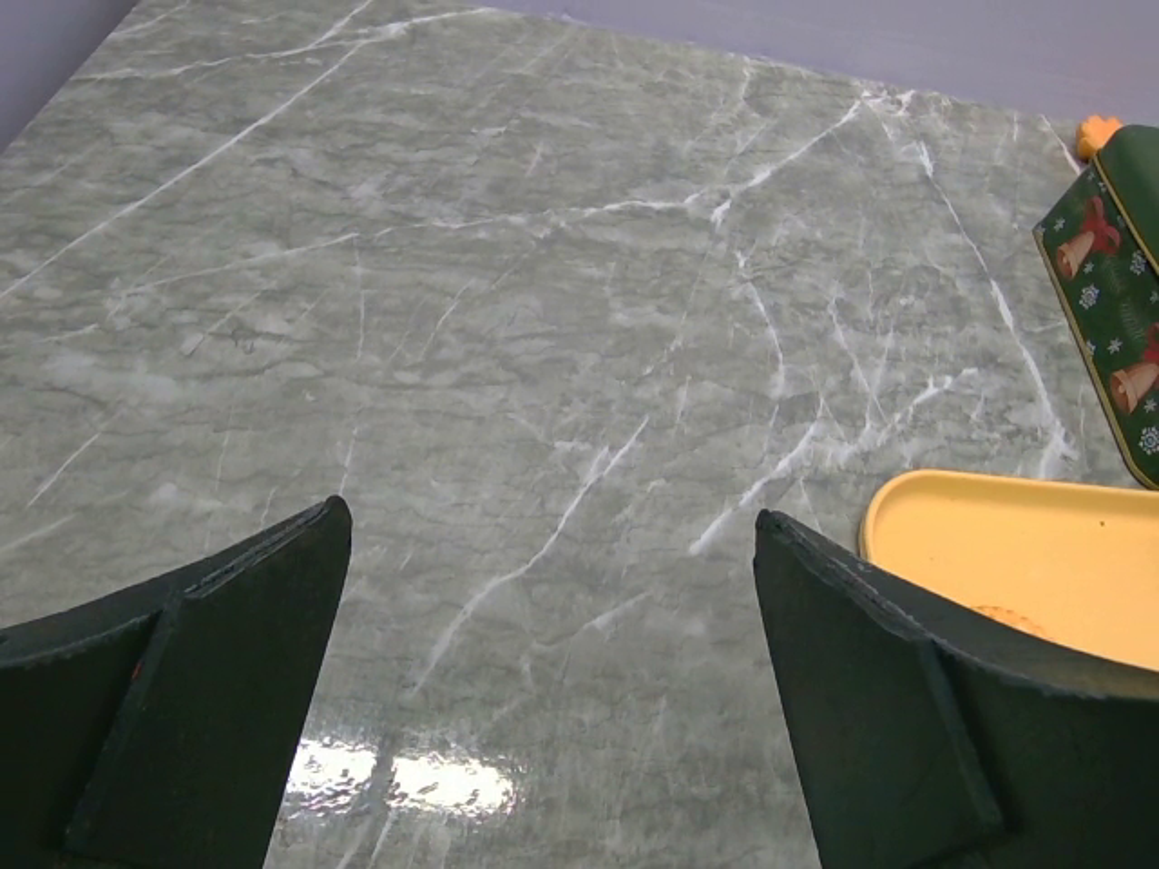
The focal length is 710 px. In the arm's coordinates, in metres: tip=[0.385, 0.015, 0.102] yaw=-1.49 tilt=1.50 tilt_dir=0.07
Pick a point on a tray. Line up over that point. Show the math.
Tray: pixel (1056, 560)
Spot straight below the gripper: (520, 657)
Offset right in the image ≈ 0.196 m
Offset up in the image ≈ 0.044 m
Image right, in the arm's axes = (cos(yaw), sin(yaw)) = (cos(-1.49), sin(-1.49)) = (0.081, -0.997)
Image up, in the arm's axes = (-sin(yaw), cos(yaw)) = (0.997, 0.081)
Move = offset right × image right + offset up × image up = 0.196 × (0.081, -0.997) + 0.044 × (0.997, 0.081) = (0.060, -0.192) m
New position = tip + move = (0.385, 0.015) + (0.060, -0.192) = (0.445, -0.177) m
Length of the move = √(0.060² + (-0.192)²) = 0.201 m
Already lined up (within 0.02 m)? 0.201 ≥ 0.02, so no
